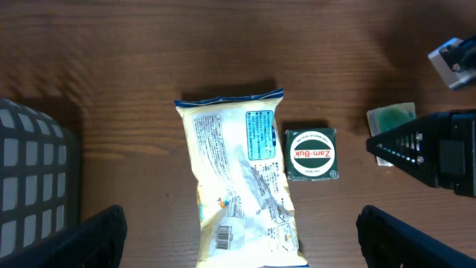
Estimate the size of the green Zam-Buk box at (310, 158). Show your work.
True size ≈ 6.3 cm
Opposite edges: (309, 129), (312, 180)
Apparent size = √((312 − 309)² + (180 − 129)²) = 51 px
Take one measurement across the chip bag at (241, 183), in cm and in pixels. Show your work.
True size ≈ 10.8 cm
Opposite edges: (197, 189), (285, 178)
Apparent size = √((285 − 197)² + (189 − 178)²) = 89 px
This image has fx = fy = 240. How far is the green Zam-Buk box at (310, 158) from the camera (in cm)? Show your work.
Depth = focal length × true size ÷ apparent size = 240 × 6.3 ÷ 51 = 29.6 cm
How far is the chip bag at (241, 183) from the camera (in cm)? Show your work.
Depth = focal length × true size ÷ apparent size = 240 × 10.8 ÷ 89 = 29.1 cm
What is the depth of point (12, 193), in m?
0.200
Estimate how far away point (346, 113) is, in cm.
32.7
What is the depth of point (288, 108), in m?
0.328
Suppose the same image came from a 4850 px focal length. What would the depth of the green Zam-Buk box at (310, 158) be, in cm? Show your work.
Depth = focal length × true size ÷ apparent size = 4850 × 6.3 ÷ 51 = 599.1 cm
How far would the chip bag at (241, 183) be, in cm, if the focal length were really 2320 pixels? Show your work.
Depth = focal length × true size ÷ apparent size = 2320 × 10.8 ÷ 89 = 281.5 cm
